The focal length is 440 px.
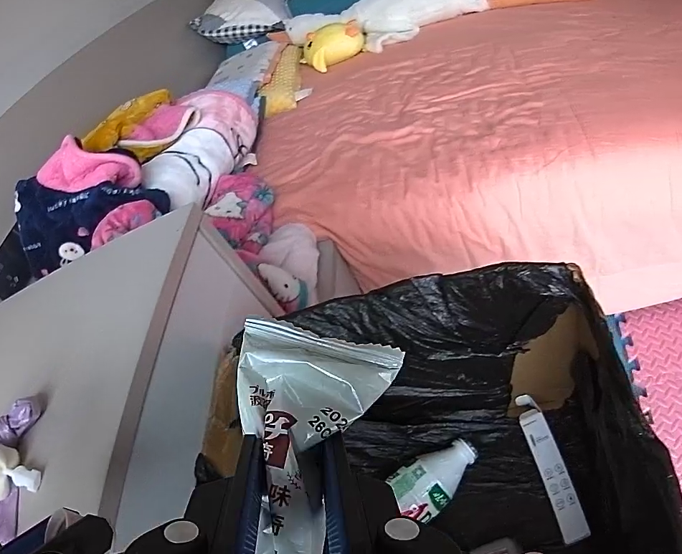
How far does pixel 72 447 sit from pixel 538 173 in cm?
76.5

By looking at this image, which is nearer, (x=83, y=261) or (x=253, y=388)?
(x=253, y=388)

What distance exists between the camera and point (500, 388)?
1.385ft

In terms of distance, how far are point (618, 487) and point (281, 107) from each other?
1208 millimetres

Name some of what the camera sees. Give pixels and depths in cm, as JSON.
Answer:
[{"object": "white labelled bottle", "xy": [426, 483], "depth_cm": 40.0}, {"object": "slim white box", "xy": [554, 486], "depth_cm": 35.1}, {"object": "silver-white snack wrapper", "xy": [308, 385], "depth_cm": 11.7}, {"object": "bin", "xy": [472, 300], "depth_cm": 33.8}]

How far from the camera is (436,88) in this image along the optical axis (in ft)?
3.196

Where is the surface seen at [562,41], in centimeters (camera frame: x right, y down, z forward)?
(58.8, -63.0, 93.1)

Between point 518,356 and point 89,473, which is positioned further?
point 518,356

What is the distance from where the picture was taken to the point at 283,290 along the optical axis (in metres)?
0.595

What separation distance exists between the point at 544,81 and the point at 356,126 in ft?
1.485

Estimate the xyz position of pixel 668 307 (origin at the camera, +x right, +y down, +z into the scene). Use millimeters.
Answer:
(813, 41, 865)

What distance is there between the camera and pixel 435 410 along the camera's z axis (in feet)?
1.489

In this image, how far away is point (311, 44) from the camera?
4.297ft

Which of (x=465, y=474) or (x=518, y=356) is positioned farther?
(x=465, y=474)

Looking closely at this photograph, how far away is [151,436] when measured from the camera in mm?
282

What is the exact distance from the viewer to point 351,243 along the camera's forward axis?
81.5 centimetres

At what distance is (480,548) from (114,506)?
332 millimetres

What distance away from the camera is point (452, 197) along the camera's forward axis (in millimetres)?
753
